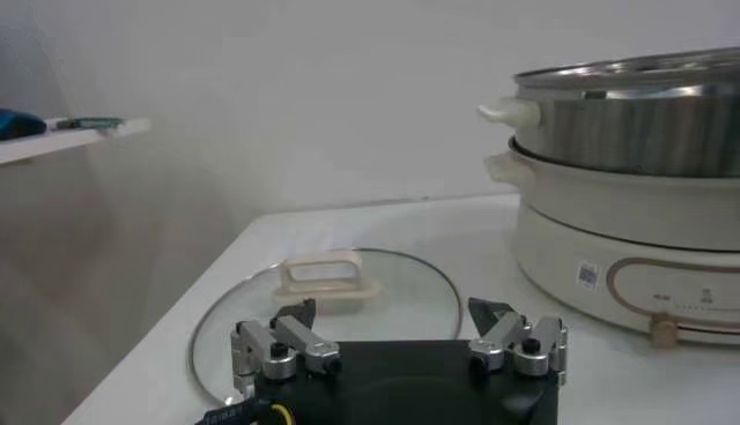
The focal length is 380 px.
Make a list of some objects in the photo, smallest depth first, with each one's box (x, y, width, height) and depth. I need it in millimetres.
1. stainless steel steamer pot: [480, 47, 260, 131]; 250 mm
2. white electric cooker: [480, 49, 260, 297]; 280 mm
3. glass pot lid: [187, 248, 275, 157]; 389 mm
4. white shelf: [0, 119, 150, 45]; 409 mm
5. dark blue object: [0, 109, 47, 32]; 455 mm
6. green object: [56, 118, 69, 13]; 523 mm

